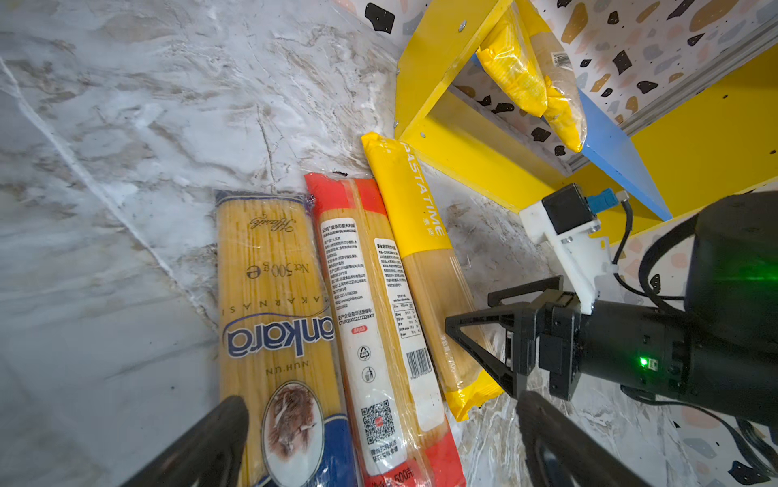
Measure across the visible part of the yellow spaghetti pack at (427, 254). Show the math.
Real size ≈ 28.5 cm
Edge pixels: (390, 139), (477, 406)
Size in the image = sqrt((477 - 390)^2 + (406 - 139)^2) = 281 px
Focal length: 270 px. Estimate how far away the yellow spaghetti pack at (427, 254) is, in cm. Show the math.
Distance = focal length * real size / size in the image = 270 * 28.5 / 281 = 27.4 cm
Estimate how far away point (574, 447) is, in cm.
6.8
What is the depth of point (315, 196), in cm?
26.3
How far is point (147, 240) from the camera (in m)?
0.196
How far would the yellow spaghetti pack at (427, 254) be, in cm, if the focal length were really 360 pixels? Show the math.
Distance = focal length * real size / size in the image = 360 * 28.5 / 281 = 36.5 cm
